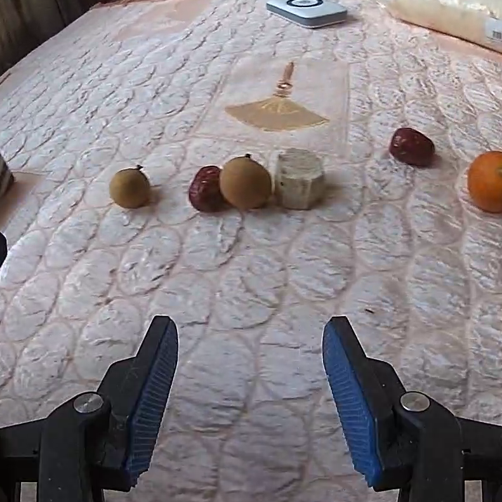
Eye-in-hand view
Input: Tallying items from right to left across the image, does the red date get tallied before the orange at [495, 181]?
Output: no
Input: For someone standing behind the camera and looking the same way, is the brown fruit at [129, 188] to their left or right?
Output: left
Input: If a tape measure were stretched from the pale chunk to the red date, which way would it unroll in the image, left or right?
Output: left
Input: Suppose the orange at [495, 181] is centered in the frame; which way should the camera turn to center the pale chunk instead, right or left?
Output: left
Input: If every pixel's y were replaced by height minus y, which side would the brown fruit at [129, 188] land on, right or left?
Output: left
